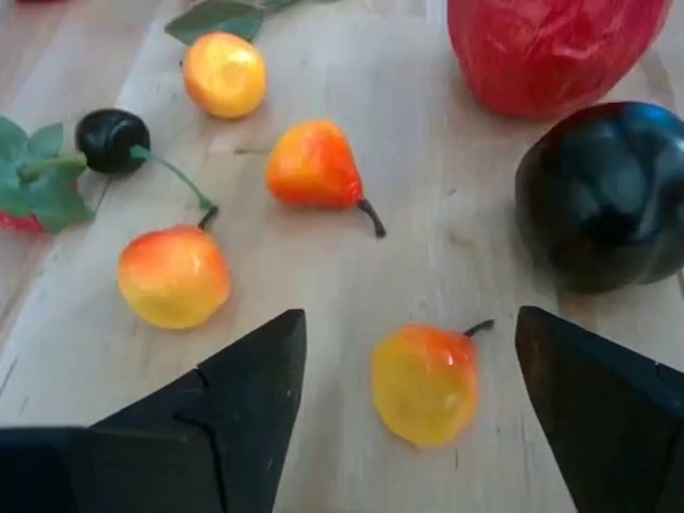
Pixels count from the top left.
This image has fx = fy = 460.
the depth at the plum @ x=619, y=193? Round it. 12 cm
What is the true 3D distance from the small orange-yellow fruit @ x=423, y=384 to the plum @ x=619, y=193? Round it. 7 cm
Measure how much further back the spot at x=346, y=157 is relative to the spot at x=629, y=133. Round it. 4 cm
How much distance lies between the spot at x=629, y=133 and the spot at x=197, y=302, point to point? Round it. 13 cm
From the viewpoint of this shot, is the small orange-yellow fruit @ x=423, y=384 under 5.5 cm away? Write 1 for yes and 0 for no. 0
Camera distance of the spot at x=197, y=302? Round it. 14 cm
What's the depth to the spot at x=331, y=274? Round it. 16 cm
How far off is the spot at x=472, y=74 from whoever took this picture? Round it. 17 cm
